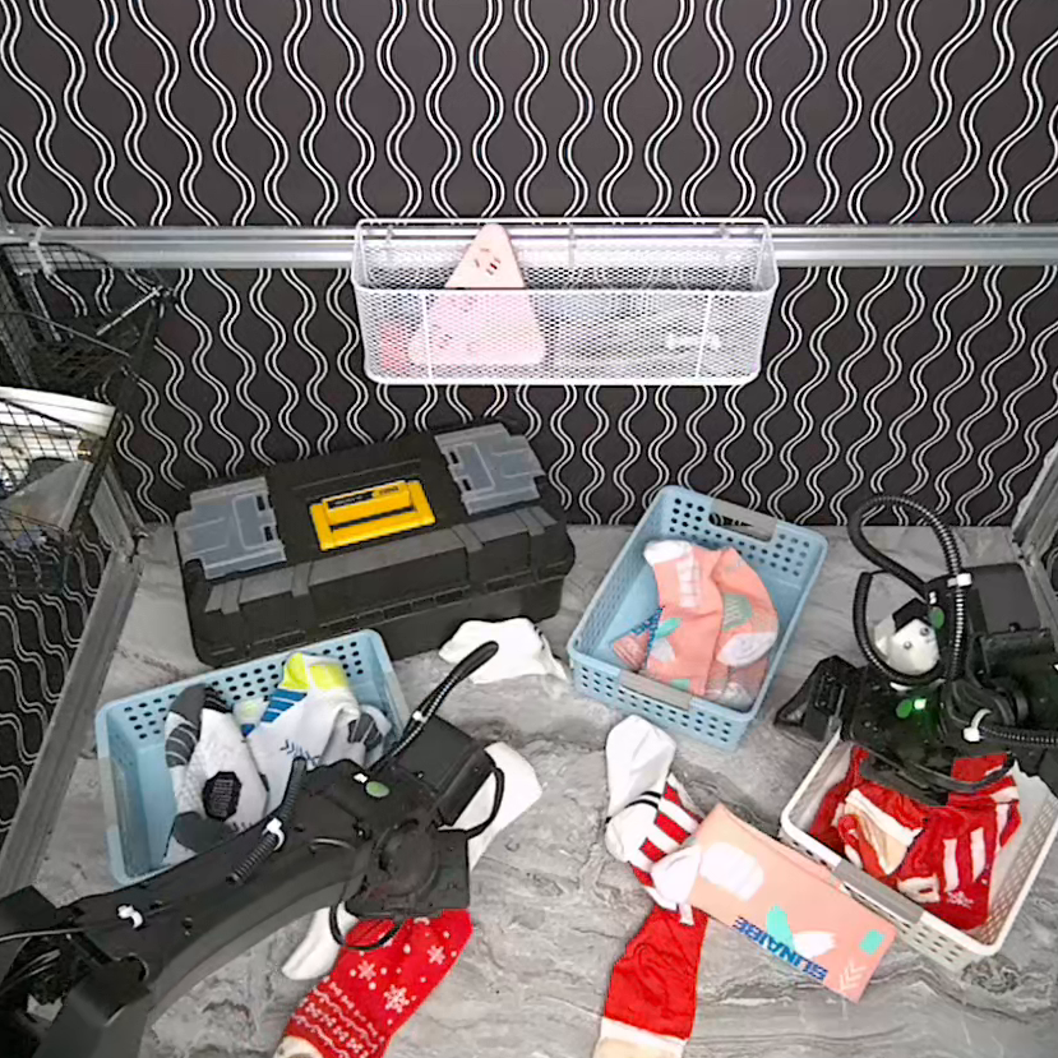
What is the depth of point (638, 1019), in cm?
84.4
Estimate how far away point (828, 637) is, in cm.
112.6
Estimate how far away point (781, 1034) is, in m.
0.845
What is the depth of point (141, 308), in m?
0.948
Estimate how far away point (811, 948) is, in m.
0.871
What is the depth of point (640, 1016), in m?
0.848
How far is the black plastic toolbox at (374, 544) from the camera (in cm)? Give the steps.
Real size ~ 21.1 cm
Endpoints: (358, 449), (390, 640)
Apparent size = sqrt((390 - 358)**2 + (640 - 449)**2) = 194 px
Focal length ~ 950 px
Distance from the camera = focal length * real size / apparent size = 950 * 21.1 / 194 = 103.3 cm
